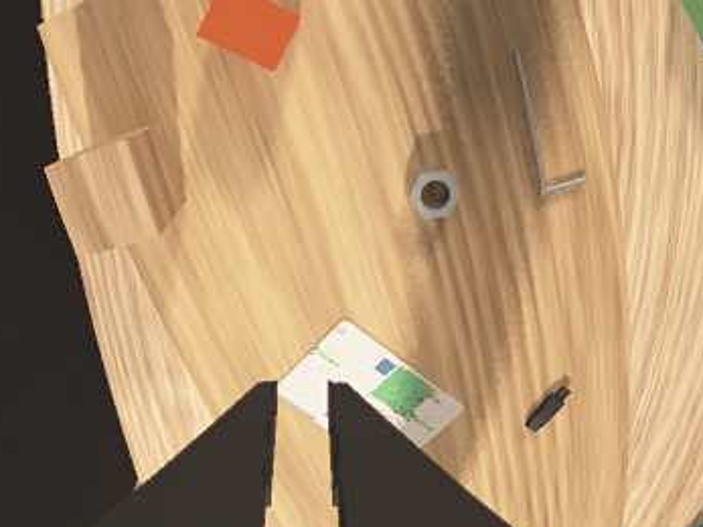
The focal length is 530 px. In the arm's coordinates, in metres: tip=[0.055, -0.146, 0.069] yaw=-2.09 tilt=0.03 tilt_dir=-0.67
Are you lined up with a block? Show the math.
Block: at (116, 191)
Where the gripper would land: (301, 205)
Offset right in the picture ≈ -0.062 m
Offset up in the picture ≈ 0.018 m
Picture right, in the arm's axes = (cos(yaw), sin(yaw)) = (cos(-2.09), sin(-2.09)) = (-0.496, -0.868)
Picture up, in the arm's axes = (-sin(yaw), cos(yaw)) = (0.868, -0.496)
Move = offset right × picture right + offset up × picture up = -0.062 × (-0.496, -0.868) + 0.018 × (0.868, -0.496) = (0.046, 0.045) m
Goal = tip + move = (0.055, -0.146) + (0.046, 0.045) = (0.101, -0.101) m
Length of the move = √(0.046² + 0.045²) = 0.064 m
Lined up (within 0.02 m)? 0.064 ≥ 0.02, so no
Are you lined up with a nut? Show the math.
Nut: at (442, 201)
Where the gripper would land: (301, 205)
Offset right in the picture ≈ 0.059 m
Offset up in the picture ≈ 0.003 m
Picture right, in the arm's axes = (cos(yaw), sin(yaw)) = (cos(-2.09), sin(-2.09)) = (-0.496, -0.868)
Picture up, in the arm's axes = (-sin(yaw), cos(yaw)) = (0.868, -0.496)
Move = offset right × picture right + offset up × picture up = 0.059 × (-0.496, -0.868) + 0.003 × (0.868, -0.496) = (-0.027, -0.053) m
Goal = tip + move = (0.055, -0.146) + (-0.027, -0.053) = (0.028, -0.199) m
Length of the move = √((-0.027)² + (-0.053)²) = 0.059 m
Lined up (within 0.02 m)? 0.059 ≥ 0.02, so no
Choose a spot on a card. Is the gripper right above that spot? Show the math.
Card: at (373, 378)
Where the gripper would land: (301, 205)
Offset right in the picture ≈ 0.035 m
Offset up in the picture ≈ -0.086 m
Picture right, in the arm's axes = (cos(yaw), sin(yaw)) = (cos(-2.09), sin(-2.09)) = (-0.496, -0.868)
Picture up, in the arm's axes = (-sin(yaw), cos(yaw)) = (0.868, -0.496)
Move = offset right × picture right + offset up × picture up = 0.035 × (-0.496, -0.868) + (-0.086) × (0.868, -0.496) = (-0.092, 0.012) m
Goal = tip + move = (0.055, -0.146) + (-0.092, 0.012) = (-0.037, -0.134) m
Length of the move = √((-0.092)² + 0.012²) = 0.093 m
Lined up (within 0.02 m)? 0.093 ≥ 0.02, so no
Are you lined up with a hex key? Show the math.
Hex key: at (533, 136)
Where the gripper would land: (301, 205)
Offset right in the picture ≈ 0.099 m
Offset up in the picture ≈ 0.032 m
Picture right, in the arm's axes = (cos(yaw), sin(yaw)) = (cos(-2.09), sin(-2.09)) = (-0.496, -0.868)
Picture up, in the arm's axes = (-sin(yaw), cos(yaw)) = (0.868, -0.496)
Move = offset right × picture right + offset up × picture up = 0.099 × (-0.496, -0.868) + 0.032 × (0.868, -0.496) = (-0.021, -0.102) m
Goal = tip + move = (0.055, -0.146) + (-0.021, -0.102) = (0.034, -0.248) m
Length of the move = √((-0.021)² + (-0.102)²) = 0.104 m
Lined up (within 0.02 m)? 0.104 ≥ 0.02, so no
